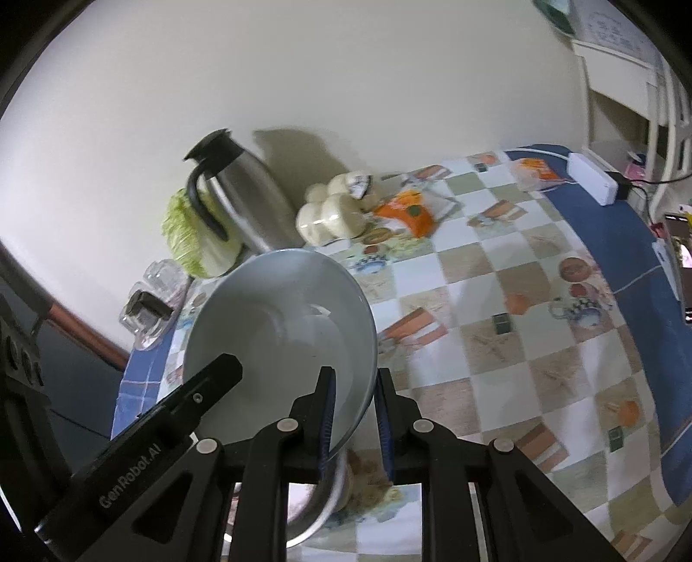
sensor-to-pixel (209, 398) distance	0.116 meters
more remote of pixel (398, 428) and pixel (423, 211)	pixel (423, 211)
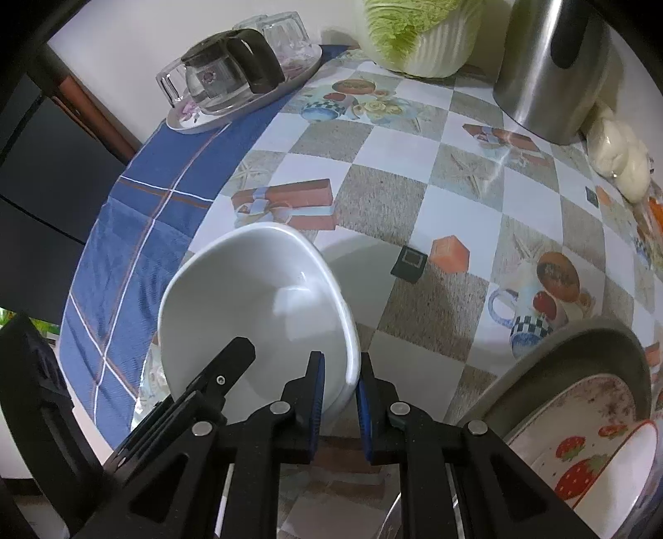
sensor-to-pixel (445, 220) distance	0.173 meters
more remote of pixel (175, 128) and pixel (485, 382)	pixel (175, 128)
